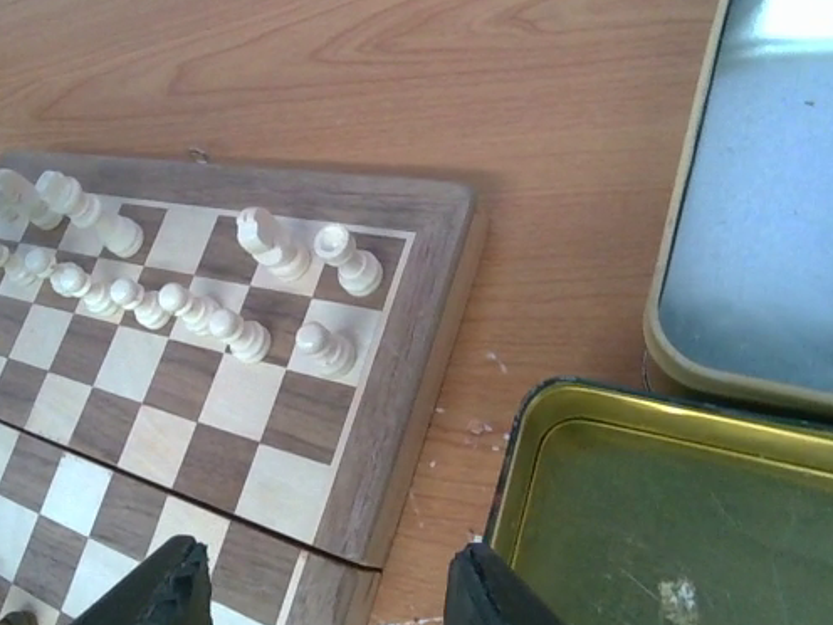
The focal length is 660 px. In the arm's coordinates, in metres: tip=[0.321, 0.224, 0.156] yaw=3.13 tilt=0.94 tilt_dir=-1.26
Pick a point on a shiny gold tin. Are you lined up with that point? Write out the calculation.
Shiny gold tin: at (662, 583)
Where the gripper would land if it went straight down: (513, 592)
Gap right in the image ≈ 0.044 m
Gap up in the image ≈ 0.002 m
Image right, in the arm's axes = (cos(yaw), sin(yaw)) = (cos(3.13), sin(3.13)) = (-1.000, 0.012)
Image up, in the arm's axes = (-sin(yaw), cos(yaw)) = (-0.012, -1.000)
Move = gap right * image right + gap up * image up = 0.044 * (-1.000, 0.012) + 0.002 * (-0.012, -1.000) = (-0.044, -0.001) m
Target = tip + move = (0.321, 0.224) + (-0.044, -0.001) = (0.277, 0.223) m
Length of the move = sqrt((-0.044)^2 + (-0.001)^2) = 0.044 m
Lined up (within 0.02 m)? 0.044 >= 0.02, so no
